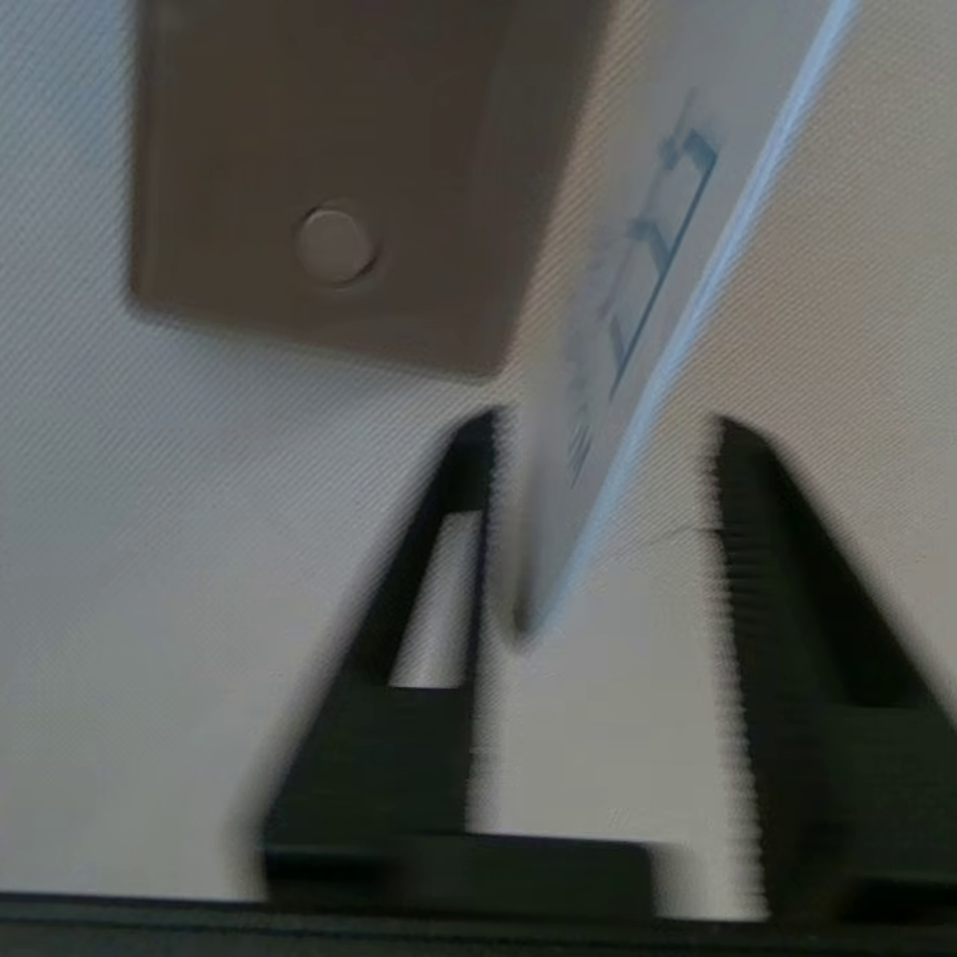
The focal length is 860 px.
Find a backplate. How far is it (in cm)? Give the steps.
Position in the image: (336, 186)
Endpoints: (132, 177), (556, 188)
Apparent size = √((556 − 132)² + (188 − 177)²) = 424 px
Actual size ≈ 7.9 cm
Distance = focal length × actual size ÷ apparent size = 860 × 7.9 ÷ 424 = 16.0 cm
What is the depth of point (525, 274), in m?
0.175
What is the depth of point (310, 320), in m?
0.176
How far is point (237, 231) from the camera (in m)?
0.164
